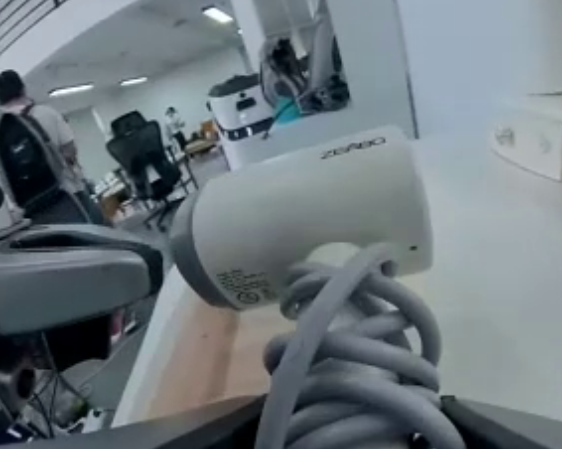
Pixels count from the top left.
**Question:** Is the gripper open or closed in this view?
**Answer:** The dark jaws at the bottom edge look spread apart on either side of the coiled cord, so it appears to be open.

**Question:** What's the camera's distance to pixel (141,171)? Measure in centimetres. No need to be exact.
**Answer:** 274

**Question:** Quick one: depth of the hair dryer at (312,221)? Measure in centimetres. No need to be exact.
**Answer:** 12

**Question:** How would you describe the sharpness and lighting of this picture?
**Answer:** Brightly lit but soft and slightly blurry.

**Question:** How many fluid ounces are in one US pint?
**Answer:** One US pint contains 16 US fluid ounces.

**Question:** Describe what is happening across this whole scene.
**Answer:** A white hair dryer with a thick grey cord wrapped around it is seen close up near a pale surface. Behind it is a bright indoor workspace with a black office chair, some robotic-looking equipment and a person wearing a dark backpack.

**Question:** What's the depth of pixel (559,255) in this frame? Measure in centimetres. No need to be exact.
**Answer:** 17

